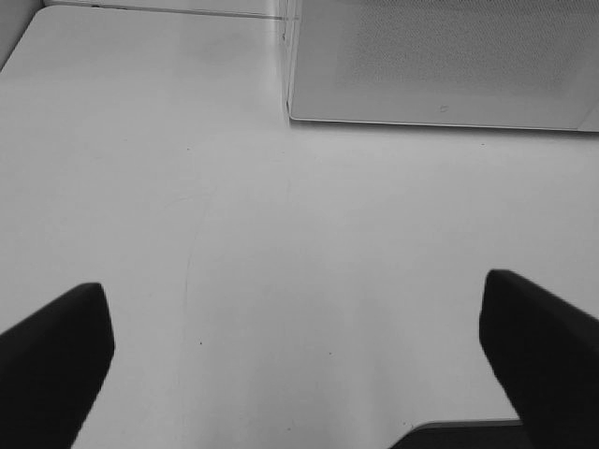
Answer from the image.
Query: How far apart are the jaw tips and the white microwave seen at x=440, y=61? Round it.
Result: ~17 in
